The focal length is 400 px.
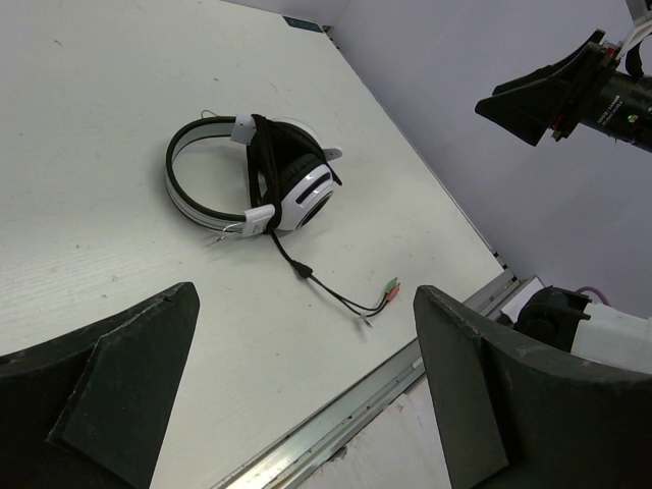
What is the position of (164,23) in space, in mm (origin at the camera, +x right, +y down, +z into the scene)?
(-240, -350, 617)

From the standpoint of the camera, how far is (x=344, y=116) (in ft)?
2.497

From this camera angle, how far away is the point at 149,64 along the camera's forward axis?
1.811 ft

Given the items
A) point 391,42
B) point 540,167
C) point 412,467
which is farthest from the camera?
point 391,42

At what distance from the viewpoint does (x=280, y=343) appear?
0.429 metres

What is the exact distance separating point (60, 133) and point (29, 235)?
13.3 cm

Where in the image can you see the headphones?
(266,182)

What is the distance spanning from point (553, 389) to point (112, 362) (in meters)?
0.091

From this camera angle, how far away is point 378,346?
500 mm

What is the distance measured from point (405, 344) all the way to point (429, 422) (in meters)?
0.097

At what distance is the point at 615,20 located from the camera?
2.072 ft

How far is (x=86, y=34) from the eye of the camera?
20.41 inches

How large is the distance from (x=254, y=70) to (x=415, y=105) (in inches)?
15.23

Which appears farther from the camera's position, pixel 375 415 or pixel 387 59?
pixel 387 59

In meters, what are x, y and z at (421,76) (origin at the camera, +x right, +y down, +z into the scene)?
(0.224, -0.373, 0.865)

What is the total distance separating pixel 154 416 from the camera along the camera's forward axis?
11.6cm

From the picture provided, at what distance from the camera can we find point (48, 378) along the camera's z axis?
0.072 m

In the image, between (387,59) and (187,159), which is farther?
(387,59)
